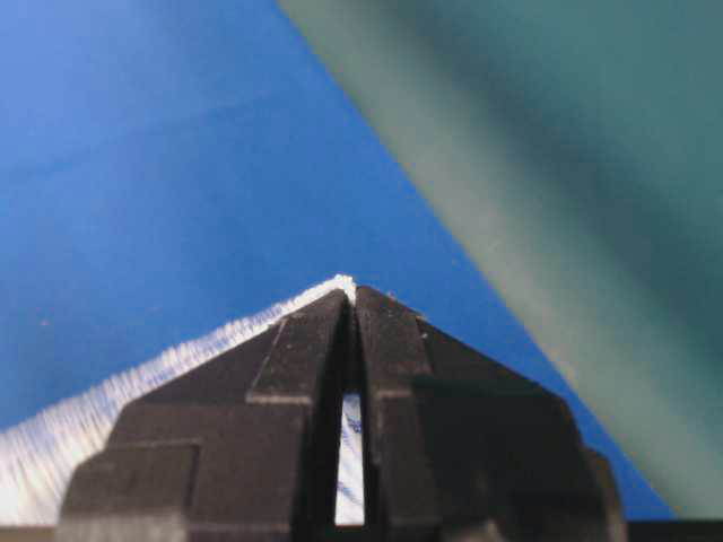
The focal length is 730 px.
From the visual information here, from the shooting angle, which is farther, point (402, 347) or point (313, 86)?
point (313, 86)

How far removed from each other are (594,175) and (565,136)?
28 millimetres

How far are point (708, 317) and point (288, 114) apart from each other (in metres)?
0.25

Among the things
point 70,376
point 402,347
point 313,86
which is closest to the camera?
point 402,347

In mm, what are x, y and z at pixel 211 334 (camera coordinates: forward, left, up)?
(346, 68, -25)

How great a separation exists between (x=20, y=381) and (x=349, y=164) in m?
0.20

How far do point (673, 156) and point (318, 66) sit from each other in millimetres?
221

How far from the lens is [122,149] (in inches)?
16.06

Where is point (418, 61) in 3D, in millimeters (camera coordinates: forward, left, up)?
(443, -37, 133)

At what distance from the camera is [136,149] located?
0.41 m

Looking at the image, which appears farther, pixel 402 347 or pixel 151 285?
pixel 151 285

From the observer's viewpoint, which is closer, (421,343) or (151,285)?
(421,343)

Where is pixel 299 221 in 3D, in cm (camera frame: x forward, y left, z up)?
(39.0, 3.0, 3.2)

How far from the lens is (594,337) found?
1.166 feet

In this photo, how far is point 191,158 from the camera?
40.9 centimetres

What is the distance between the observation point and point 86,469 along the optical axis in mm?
72

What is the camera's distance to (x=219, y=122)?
1.400 feet

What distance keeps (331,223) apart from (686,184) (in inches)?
7.00

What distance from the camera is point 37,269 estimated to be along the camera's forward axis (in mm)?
357

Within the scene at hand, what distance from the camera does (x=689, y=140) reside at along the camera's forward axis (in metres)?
0.36

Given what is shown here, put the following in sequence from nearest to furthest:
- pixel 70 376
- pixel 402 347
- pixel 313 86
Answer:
pixel 402 347 < pixel 70 376 < pixel 313 86

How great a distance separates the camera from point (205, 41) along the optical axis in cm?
46.8

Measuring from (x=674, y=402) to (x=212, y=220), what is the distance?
0.24 meters
